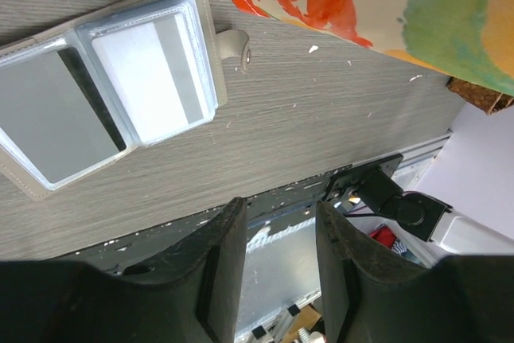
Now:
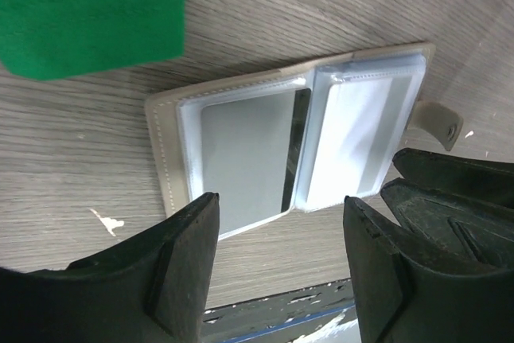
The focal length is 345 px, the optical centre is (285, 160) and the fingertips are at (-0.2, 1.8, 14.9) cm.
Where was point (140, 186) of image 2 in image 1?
out of view
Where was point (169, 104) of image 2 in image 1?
out of view
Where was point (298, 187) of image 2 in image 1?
[126, 128]
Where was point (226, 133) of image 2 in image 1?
[7, 100]
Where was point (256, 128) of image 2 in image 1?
[37, 89]
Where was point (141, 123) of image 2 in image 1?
out of view
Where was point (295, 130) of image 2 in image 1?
[82, 82]
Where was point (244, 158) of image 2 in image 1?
[43, 116]
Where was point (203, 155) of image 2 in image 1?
out of view
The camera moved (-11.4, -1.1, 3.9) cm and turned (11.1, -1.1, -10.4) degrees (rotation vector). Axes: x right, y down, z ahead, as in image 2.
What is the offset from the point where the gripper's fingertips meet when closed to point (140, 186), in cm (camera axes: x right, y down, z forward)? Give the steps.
Match in image 1: out of view, so can't triangulate
Depth ≈ 16.1 cm
Right of the camera = (x − centre x) × depth / focal length = (140 − 285) × 16.1 / 345 = -6.8 cm
Down from the camera = (y − centre y) × depth / focal length = (186 − 160) × 16.1 / 345 = 1.2 cm
From the fingertips = (right, down, depth) − fingertips = (-6.8, 1.2, 16.1) − (-0.2, 1.8, 14.9) = (-6.6, -0.6, 1.2) cm
Between the fingers? no
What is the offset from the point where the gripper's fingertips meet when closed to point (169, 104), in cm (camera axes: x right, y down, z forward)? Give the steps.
Match in image 1: out of view, so can't triangulate
Depth ≈ 13.1 cm
Right of the camera = (x − centre x) × depth / focal length = (169 − 285) × 13.1 / 345 = -4.4 cm
Down from the camera = (y − centre y) × depth / focal length = (104 − 160) × 13.1 / 345 = -2.1 cm
From the fingertips = (right, down, depth) − fingertips = (-4.4, -2.1, 13.1) − (-0.2, 1.8, 14.9) = (-4.2, -3.9, -1.8) cm
Between the fingers? no
